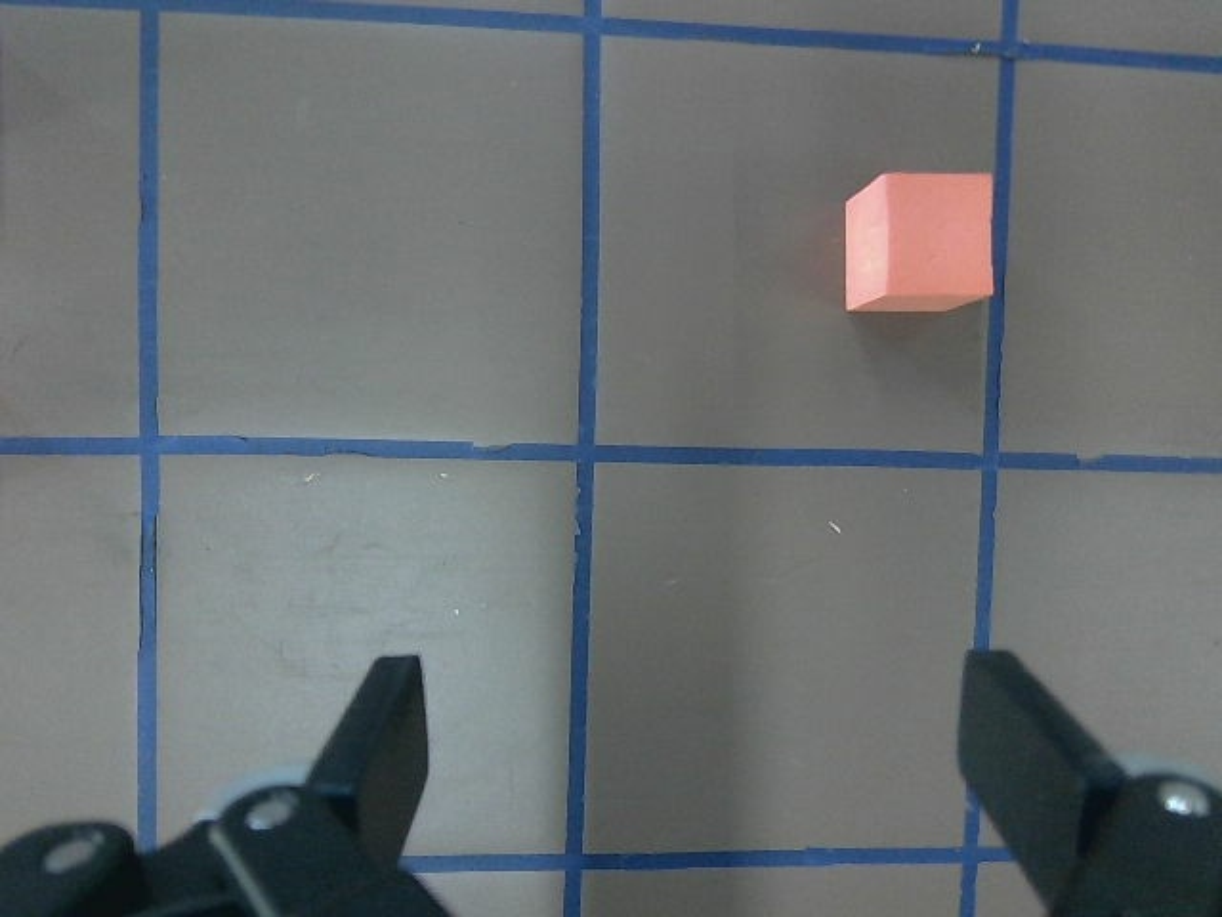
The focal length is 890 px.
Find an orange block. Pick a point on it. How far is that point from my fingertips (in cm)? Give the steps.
Where the fingertips would meet: pixel (691, 672), depth ≈ 15.9 cm
Orange block: pixel (919, 228), depth ≈ 45.8 cm
Forward = object depth − fingertip depth = 45.8 − 15.9 = 29.9 cm
Right of the fingertips ≈ 13.8 cm
Down from the fingertips ≈ -15.5 cm
Straight-line distance = √(forward² + right² + down²) = √(29.9² + 13.8² + (-15.5)²) = 36.4 cm
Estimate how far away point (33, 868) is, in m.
0.088
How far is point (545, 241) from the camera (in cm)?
50.2
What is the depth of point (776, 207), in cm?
51.2
